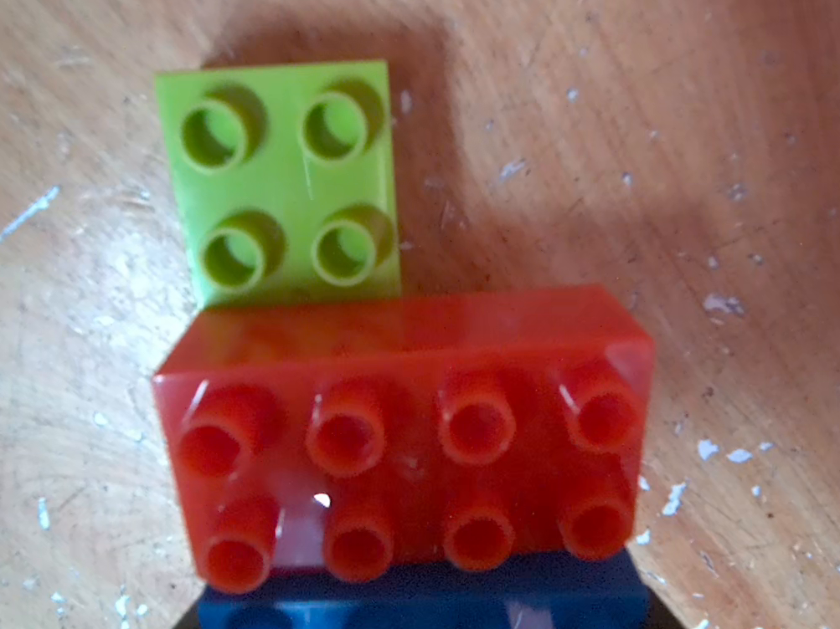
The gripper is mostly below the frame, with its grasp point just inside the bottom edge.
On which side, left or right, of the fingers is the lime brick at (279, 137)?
left
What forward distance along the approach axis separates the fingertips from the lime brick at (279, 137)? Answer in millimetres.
19
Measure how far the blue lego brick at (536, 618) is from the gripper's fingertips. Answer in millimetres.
23
